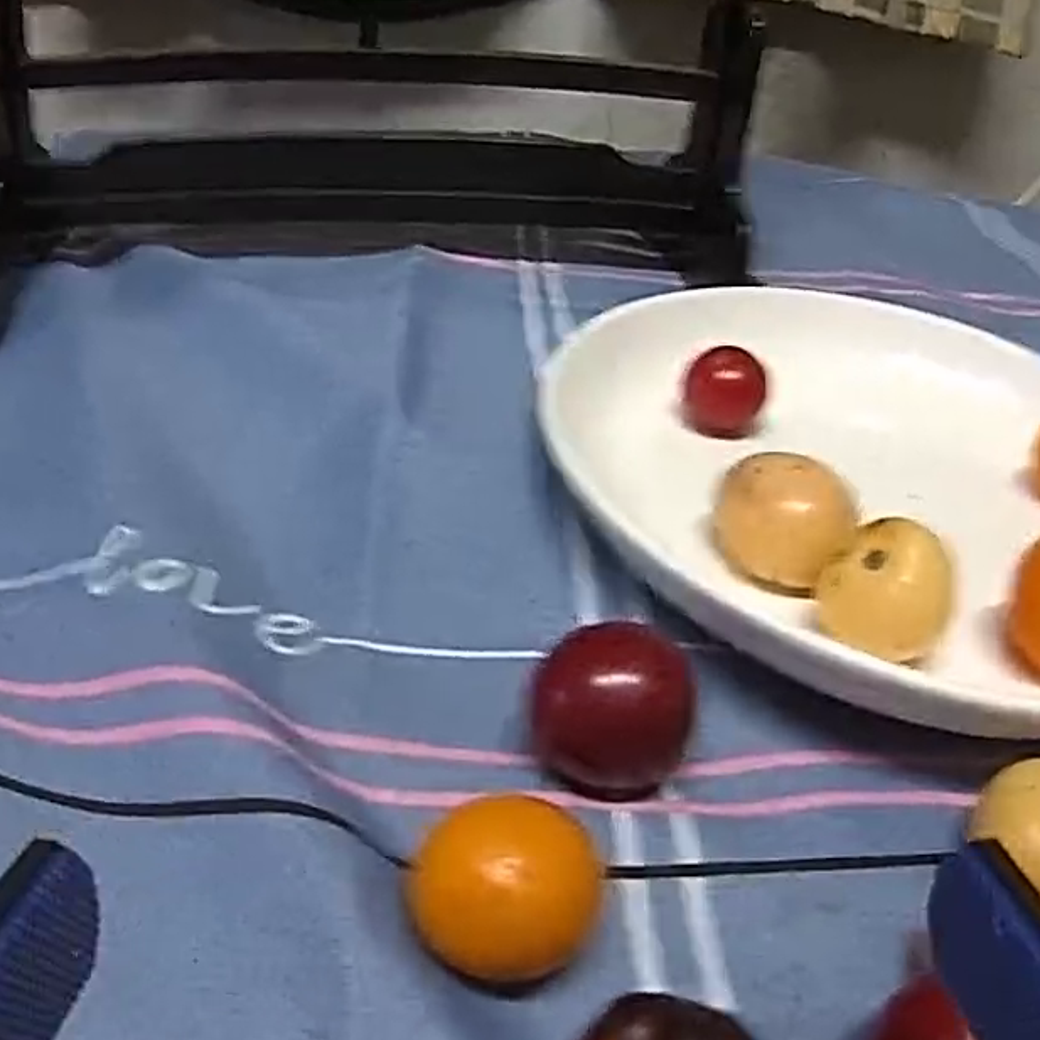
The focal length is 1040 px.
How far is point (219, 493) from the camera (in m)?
0.313
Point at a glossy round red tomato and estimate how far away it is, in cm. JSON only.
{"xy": [729, 381], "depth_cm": 35.8}
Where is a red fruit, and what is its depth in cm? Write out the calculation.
Position in the image: (616, 693)
Opposite edges: (613, 622), (613, 794)
Apparent size = 794 − 622 = 172 px
True size ≈ 3.9 cm
Depth = focal length × true size ÷ apparent size = 1040 × 3.9 ÷ 172 = 23.6 cm
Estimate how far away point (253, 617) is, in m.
0.269
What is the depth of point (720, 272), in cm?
47.0
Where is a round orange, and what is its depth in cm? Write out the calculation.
Position in the image: (504, 884)
Opposite edges: (407, 889), (600, 889)
Apparent size = 600 − 407 = 193 px
True size ≈ 3.6 cm
Depth = focal length × true size ÷ apparent size = 1040 × 3.6 ÷ 193 = 19.4 cm
